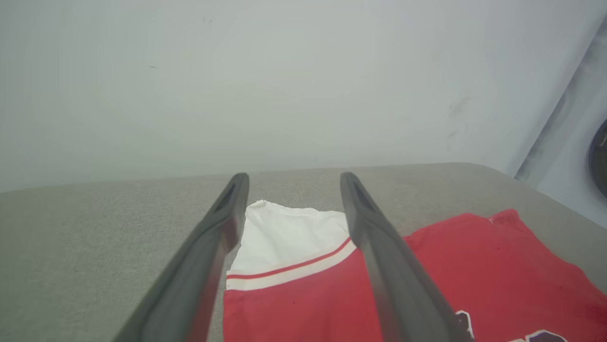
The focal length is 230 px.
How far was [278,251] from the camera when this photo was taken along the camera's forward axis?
0.855 ft

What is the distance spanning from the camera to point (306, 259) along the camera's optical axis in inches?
10.12

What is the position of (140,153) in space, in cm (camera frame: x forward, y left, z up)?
(51.1, 36.0, 2.0)

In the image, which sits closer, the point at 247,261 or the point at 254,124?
the point at 247,261

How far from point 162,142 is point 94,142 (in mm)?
132

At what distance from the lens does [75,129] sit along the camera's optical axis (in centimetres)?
45.4

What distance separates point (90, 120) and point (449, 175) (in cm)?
75.9

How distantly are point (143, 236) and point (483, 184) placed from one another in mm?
605

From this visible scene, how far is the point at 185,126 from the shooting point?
514mm

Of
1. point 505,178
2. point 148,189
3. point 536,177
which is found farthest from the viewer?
point 536,177

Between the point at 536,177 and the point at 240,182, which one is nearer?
the point at 240,182

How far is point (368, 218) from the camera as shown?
7.8 centimetres

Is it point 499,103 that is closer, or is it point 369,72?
point 369,72

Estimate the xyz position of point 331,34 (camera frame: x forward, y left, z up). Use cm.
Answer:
(51.8, -6.4, 28.4)

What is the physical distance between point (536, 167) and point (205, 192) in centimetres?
130.5

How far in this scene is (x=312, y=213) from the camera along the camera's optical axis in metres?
0.324

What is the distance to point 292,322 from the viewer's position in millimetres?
200

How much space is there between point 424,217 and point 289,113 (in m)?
0.370

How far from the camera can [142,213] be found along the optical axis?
30.6 cm

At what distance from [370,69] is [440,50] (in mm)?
218

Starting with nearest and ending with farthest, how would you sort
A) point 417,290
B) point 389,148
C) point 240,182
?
point 417,290 < point 240,182 < point 389,148

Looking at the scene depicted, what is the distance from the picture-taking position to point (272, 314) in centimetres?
20.3

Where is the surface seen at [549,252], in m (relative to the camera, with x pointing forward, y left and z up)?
(0.305, -0.345, -0.127)
